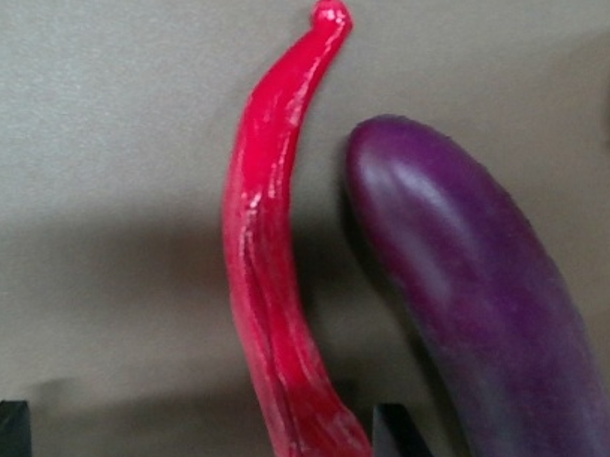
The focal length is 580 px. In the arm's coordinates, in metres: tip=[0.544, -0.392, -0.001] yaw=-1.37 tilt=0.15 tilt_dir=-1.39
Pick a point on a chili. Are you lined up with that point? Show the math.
Chili: at (272, 280)
Spot straight below the gripper: (202, 408)
Error right in the picture ≈ 0.018 m
Error up in the picture ≈ 0.040 m
Picture right, in the arm's axes = (cos(yaw), sin(yaw)) = (cos(-1.37), sin(-1.37)) = (0.199, -0.980)
Picture up, in the arm's axes = (-sin(yaw), cos(yaw)) = (0.980, 0.199)
Move = error right * picture right + error up * picture up = 0.018 * (0.199, -0.980) + 0.040 * (0.980, 0.199) = (0.043, -0.010) m
Target = tip + move = (0.544, -0.392) + (0.043, -0.010) = (0.587, -0.402) m
Length of the move = sqrt(0.043^2 + (-0.010)^2) = 0.044 m
Lined up (within 0.02 m)? 0.044 >= 0.02, so no
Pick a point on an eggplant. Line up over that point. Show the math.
Eggplant: at (474, 280)
Spot straight below the gripper: (202, 408)
Error right in the picture ≈ 0.069 m
Error up in the picture ≈ 0.040 m
Picture right, in the arm's axes = (cos(yaw), sin(yaw)) = (cos(-1.37), sin(-1.37)) = (0.199, -0.980)
Picture up, in the arm's axes = (-sin(yaw), cos(yaw)) = (0.980, 0.199)
Move = error right * picture right + error up * picture up = 0.069 * (0.199, -0.980) + 0.040 * (0.980, 0.199) = (0.053, -0.060) m
Target = tip + move = (0.544, -0.392) + (0.053, -0.060) = (0.597, -0.452) m
Length of the move = sqrt(0.053^2 + (-0.060)^2) = 0.080 m
Lined up already (within 0.02 m)? 0.080 >= 0.02, so no
